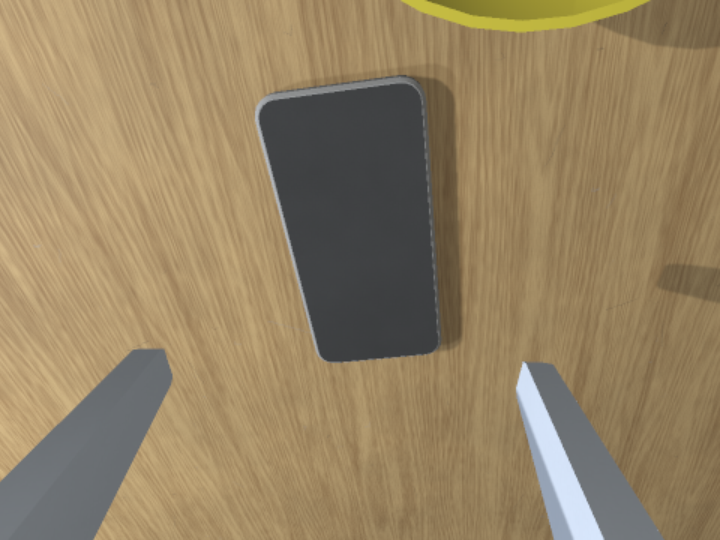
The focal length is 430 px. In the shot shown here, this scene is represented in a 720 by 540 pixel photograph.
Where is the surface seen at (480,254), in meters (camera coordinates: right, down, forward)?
(0.060, -0.008, 0.212)

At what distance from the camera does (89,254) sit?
221 millimetres

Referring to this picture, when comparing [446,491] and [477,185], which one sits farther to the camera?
[446,491]

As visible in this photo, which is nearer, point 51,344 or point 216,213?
point 216,213

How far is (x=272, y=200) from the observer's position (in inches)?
7.94

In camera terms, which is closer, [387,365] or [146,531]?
[387,365]

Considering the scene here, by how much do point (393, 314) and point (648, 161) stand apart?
135 millimetres

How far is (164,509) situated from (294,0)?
35.6 cm

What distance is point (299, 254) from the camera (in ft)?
0.68

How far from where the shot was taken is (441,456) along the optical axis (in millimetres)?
295

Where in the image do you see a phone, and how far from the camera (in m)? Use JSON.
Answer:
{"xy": [357, 213], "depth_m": 0.194}

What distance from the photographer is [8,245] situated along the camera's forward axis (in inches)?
8.66

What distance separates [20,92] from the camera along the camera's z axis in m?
0.18

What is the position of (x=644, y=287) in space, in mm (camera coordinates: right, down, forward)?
(148, 9, 218)

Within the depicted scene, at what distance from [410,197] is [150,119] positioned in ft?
0.37

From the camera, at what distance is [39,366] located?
0.26 m

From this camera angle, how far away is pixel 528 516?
1.083 feet

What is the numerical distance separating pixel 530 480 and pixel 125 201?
0.31m
